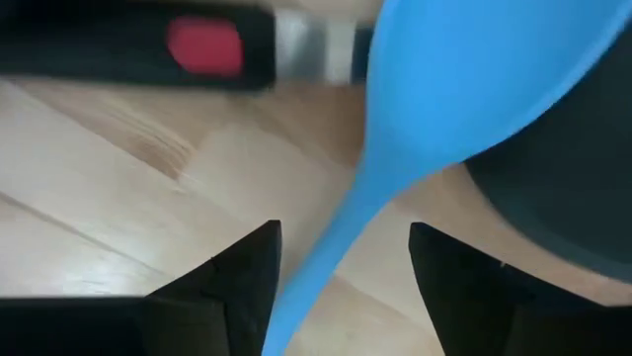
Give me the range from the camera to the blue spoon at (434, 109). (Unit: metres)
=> The camera is 0.095 metres from the blue spoon at (434, 109).
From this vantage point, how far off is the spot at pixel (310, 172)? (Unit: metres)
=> That's 0.127 metres.
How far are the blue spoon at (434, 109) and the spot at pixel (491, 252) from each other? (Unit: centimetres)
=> It's about 8.7 centimetres.
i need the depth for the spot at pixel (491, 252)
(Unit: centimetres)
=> Around 14.6 centimetres.
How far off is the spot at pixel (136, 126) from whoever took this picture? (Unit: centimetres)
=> Approximately 11.7 centimetres.
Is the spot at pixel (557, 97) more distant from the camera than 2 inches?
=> yep
